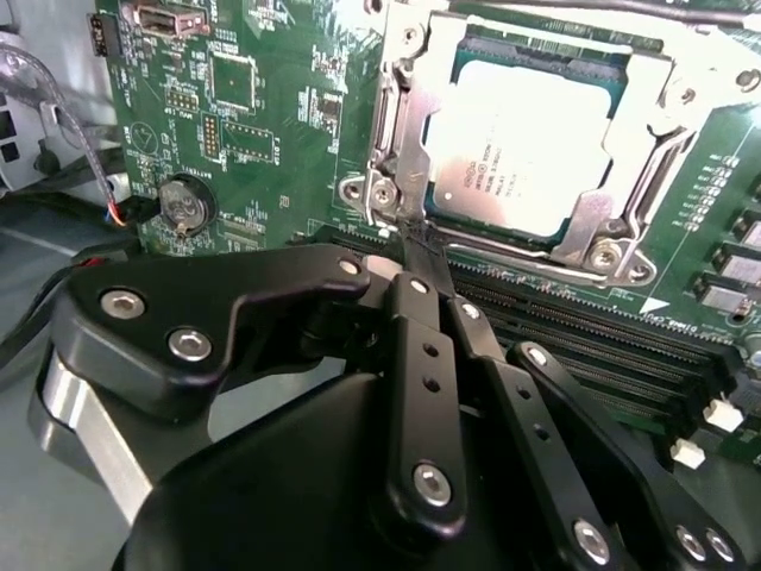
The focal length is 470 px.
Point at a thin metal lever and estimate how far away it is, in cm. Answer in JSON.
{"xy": [383, 118], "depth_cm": 13.7}
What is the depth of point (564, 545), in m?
0.06
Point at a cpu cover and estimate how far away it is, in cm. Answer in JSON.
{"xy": [620, 195], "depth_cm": 12.8}
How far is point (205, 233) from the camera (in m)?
0.19
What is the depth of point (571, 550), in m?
0.06
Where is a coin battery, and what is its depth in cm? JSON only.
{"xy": [186, 202], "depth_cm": 17.9}
